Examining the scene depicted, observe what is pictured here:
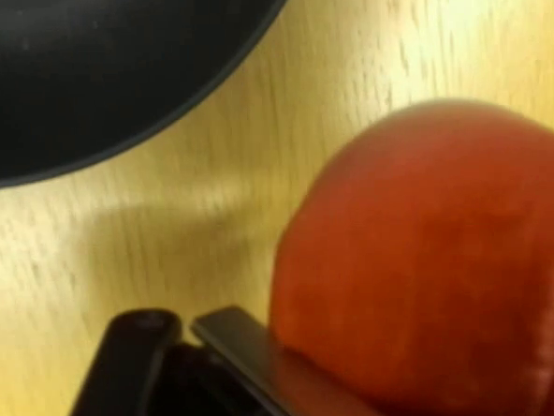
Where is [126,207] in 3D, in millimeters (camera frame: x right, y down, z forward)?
(-51, 0, 236)

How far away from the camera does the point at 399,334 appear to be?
9.9cm

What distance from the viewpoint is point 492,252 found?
9.5 centimetres

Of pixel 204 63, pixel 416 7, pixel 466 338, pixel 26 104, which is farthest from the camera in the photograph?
pixel 416 7

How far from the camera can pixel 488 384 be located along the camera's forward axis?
0.311 feet

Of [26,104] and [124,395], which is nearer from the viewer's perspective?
[124,395]

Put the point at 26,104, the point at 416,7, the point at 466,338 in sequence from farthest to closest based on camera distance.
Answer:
the point at 416,7 → the point at 26,104 → the point at 466,338

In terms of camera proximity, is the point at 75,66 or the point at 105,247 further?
the point at 105,247

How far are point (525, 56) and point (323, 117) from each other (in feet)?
0.245

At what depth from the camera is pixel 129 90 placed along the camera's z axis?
0.185 m

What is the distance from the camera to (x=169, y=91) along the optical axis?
171mm

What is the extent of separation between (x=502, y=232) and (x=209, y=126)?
0.150 meters

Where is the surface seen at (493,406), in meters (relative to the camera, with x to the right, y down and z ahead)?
(0.030, 0.028, 0.095)

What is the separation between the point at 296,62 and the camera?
0.229 metres

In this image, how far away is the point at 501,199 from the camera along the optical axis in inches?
3.80

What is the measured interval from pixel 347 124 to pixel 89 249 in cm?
9.9

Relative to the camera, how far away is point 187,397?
0.346 feet

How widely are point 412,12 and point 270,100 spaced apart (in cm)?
5.6

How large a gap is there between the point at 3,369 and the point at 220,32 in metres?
0.151

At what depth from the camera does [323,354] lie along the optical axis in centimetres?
10.5

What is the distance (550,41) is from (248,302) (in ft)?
0.466

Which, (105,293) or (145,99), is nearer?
(145,99)

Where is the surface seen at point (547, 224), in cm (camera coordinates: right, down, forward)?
(3.8, 0.2, 9.5)
